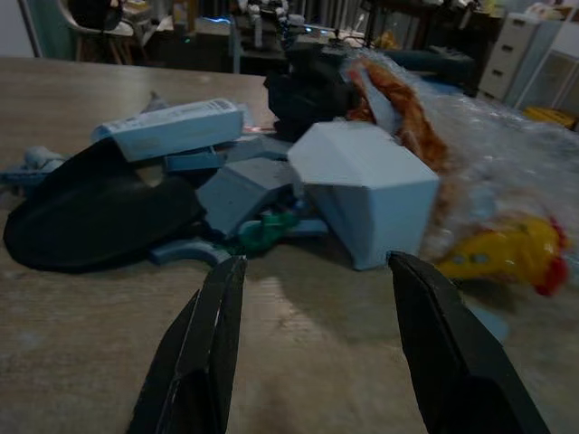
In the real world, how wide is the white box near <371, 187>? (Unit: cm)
approx. 6.8 cm
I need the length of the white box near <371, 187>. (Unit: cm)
approx. 10.7 cm
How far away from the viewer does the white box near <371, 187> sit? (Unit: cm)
approx. 19.5 cm
